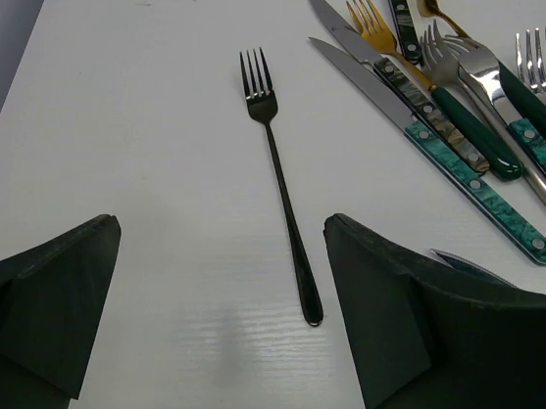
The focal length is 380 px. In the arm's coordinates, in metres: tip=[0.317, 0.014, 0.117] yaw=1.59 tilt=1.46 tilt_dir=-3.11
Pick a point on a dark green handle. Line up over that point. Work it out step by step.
Dark green handle: at (505, 164)
Going straight down, the gripper lands at: (257, 295)
Offset right in the picture ≈ 0.161 m
Offset up in the picture ≈ 0.068 m
Picture right, in the arm's axes = (cos(yaw), sin(yaw)) = (cos(1.59), sin(1.59)) = (-0.019, 1.000)
Picture up, in the arm's axes = (-sin(yaw), cos(yaw)) = (-1.000, -0.019)
Move = offset right × picture right + offset up × picture up = 0.161 × (-0.019, 1.000) + 0.068 × (-1.000, -0.019) = (-0.071, 0.160) m
New position = tip + move = (0.317, 0.014) + (-0.071, 0.160) = (0.246, 0.174) m
Distance to move = √((-0.071)² + 0.160²) = 0.175 m
Already lined up (within 0.02 m)? 0.175 ≥ 0.02, so no
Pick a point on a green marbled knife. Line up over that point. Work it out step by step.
Green marbled knife: at (501, 213)
Going straight down, the gripper lands at: (257, 295)
Offset right in the picture ≈ 0.149 m
Offset up in the picture ≈ 0.036 m
Picture right, in the arm's axes = (cos(yaw), sin(yaw)) = (cos(1.59), sin(1.59)) = (-0.019, 1.000)
Picture up, in the arm's axes = (-sin(yaw), cos(yaw)) = (-1.000, -0.019)
Move = offset right × picture right + offset up × picture up = 0.149 × (-0.019, 1.000) + 0.036 × (-1.000, -0.019) = (-0.039, 0.148) m
New position = tip + move = (0.317, 0.014) + (-0.039, 0.148) = (0.278, 0.162) m
Distance to move = √((-0.039)² + 0.148²) = 0.153 m
Already lined up (within 0.02 m)? 0.153 ≥ 0.02, so no
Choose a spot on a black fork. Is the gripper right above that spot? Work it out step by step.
Black fork: at (262, 100)
Going straight down, the gripper lands at: (257, 295)
Offset right in the picture ≈ 0.012 m
Offset up in the picture ≈ 0.150 m
Picture right, in the arm's axes = (cos(yaw), sin(yaw)) = (cos(1.59), sin(1.59)) = (-0.019, 1.000)
Picture up, in the arm's axes = (-sin(yaw), cos(yaw)) = (-1.000, -0.019)
Move = offset right × picture right + offset up × picture up = 0.012 × (-0.019, 1.000) + 0.150 × (-1.000, -0.019) = (-0.150, 0.009) m
New position = tip + move = (0.317, 0.014) + (-0.150, 0.009) = (0.167, 0.023) m
Distance to move = √((-0.150)² + 0.009²) = 0.150 m
Lined up (within 0.02 m)? 0.150 ≥ 0.02, so no
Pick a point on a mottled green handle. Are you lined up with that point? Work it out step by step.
Mottled green handle: at (396, 80)
Going straight down, the gripper lands at: (257, 295)
Offset right in the picture ≈ 0.114 m
Offset up in the picture ≈ 0.150 m
Picture right, in the arm's axes = (cos(yaw), sin(yaw)) = (cos(1.59), sin(1.59)) = (-0.019, 1.000)
Picture up, in the arm's axes = (-sin(yaw), cos(yaw)) = (-1.000, -0.019)
Move = offset right × picture right + offset up × picture up = 0.114 × (-0.019, 1.000) + 0.150 × (-1.000, -0.019) = (-0.152, 0.111) m
New position = tip + move = (0.317, 0.014) + (-0.152, 0.111) = (0.165, 0.125) m
Distance to move = √((-0.152)² + 0.111²) = 0.188 m
Lined up (within 0.02 m)? 0.188 ≥ 0.02, so no
